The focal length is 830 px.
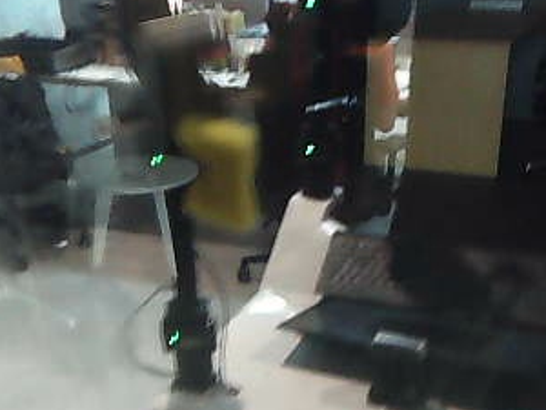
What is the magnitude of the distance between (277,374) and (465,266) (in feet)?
1.35

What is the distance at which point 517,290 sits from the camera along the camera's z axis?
1.43m

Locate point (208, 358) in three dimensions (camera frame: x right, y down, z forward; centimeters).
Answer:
(-9.8, 23.1, 123.4)

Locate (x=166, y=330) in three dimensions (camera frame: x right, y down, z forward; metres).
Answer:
(-0.157, 0.185, 1.208)

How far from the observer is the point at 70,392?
8.707 ft

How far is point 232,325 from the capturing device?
56.86 inches

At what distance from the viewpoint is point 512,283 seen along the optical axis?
1.44 m

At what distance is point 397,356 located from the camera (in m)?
1.15

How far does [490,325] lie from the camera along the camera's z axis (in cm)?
135.2

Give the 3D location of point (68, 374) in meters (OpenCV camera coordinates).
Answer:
(-0.698, 0.576, 2.772)

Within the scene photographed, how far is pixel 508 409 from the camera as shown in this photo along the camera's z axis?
46.40 inches

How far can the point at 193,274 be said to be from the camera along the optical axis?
3.883 ft

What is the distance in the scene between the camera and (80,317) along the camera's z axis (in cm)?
319.6
